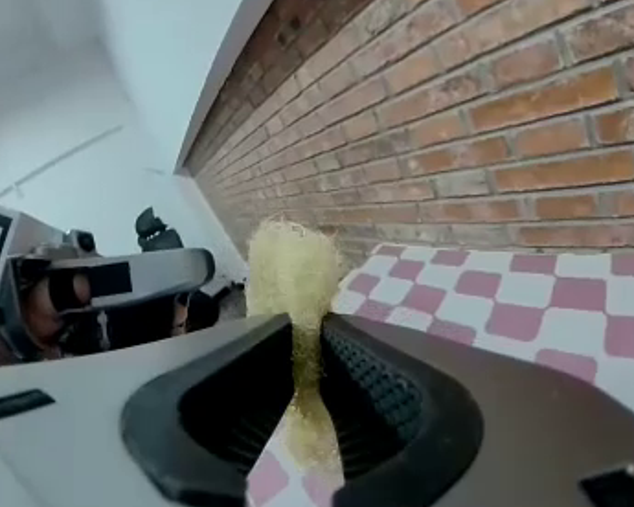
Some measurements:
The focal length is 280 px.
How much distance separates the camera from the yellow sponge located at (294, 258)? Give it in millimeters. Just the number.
110
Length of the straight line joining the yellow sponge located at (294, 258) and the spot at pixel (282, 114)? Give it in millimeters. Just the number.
793
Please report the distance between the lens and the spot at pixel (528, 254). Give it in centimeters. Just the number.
46.5
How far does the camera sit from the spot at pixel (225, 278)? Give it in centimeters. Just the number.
297.3
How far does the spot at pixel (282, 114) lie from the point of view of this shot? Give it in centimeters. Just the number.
77.3
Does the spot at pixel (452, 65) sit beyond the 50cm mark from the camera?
No.
